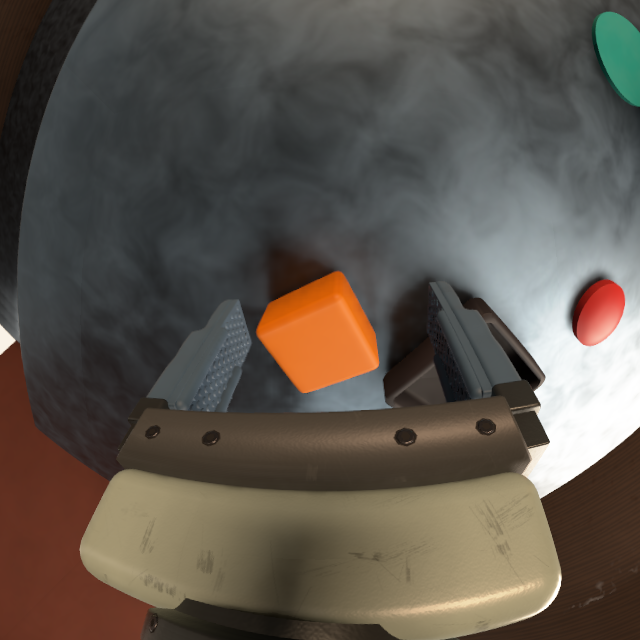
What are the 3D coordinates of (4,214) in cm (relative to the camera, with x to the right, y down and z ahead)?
(-189.4, -63.3, 104.0)

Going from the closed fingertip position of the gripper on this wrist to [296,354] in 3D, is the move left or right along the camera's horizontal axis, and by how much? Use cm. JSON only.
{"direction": "left", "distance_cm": 2.5}

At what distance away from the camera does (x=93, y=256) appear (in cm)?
25.7

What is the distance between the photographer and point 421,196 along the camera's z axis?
211 millimetres

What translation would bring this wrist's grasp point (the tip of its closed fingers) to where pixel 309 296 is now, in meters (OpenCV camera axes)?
(-0.015, -0.015, 0.075)

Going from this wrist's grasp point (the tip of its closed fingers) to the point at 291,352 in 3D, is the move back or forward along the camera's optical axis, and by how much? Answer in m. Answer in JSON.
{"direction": "forward", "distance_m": 0.081}

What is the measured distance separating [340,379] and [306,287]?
8.0cm

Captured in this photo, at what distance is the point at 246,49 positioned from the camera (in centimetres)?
15.9

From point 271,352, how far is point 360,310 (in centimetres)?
8.0

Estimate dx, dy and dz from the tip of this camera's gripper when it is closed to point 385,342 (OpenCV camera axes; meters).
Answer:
(0.055, 0.024, 0.130)

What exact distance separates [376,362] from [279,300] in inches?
3.76

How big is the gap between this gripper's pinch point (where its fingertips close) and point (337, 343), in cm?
7.6

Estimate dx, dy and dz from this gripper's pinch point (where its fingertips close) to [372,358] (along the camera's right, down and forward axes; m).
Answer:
(0.034, 0.033, 0.080)

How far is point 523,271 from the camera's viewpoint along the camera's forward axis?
0.232 metres

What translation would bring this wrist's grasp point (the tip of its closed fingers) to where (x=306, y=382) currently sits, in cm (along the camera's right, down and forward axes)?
(-1.8, 5.5, 9.6)

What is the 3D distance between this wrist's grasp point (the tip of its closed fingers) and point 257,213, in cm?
12.5

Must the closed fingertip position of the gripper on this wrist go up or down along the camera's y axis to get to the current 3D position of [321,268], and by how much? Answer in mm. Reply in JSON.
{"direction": "up", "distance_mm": 40}

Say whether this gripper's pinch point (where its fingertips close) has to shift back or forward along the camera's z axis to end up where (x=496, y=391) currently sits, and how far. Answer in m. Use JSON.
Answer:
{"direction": "back", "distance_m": 0.080}

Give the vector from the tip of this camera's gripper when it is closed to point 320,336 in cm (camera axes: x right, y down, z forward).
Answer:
(-0.7, 1.5, 7.1)

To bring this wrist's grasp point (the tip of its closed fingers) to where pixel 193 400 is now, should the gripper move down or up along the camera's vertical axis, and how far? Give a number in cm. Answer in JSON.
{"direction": "down", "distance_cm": 3.2}
